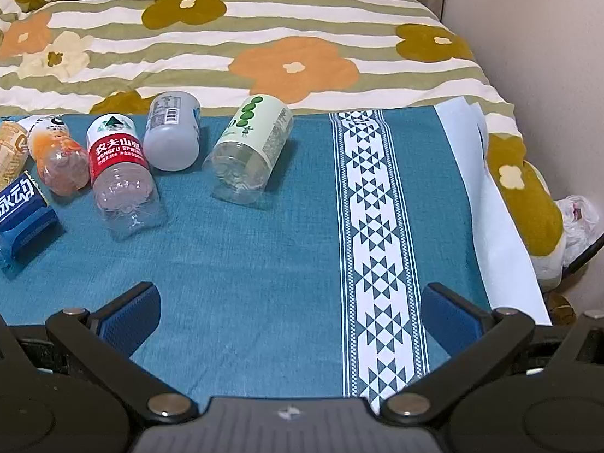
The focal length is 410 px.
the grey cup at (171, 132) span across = 5.7 centimeters
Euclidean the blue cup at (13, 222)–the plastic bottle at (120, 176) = 11.8 centimeters
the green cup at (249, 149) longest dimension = 11.8 centimeters
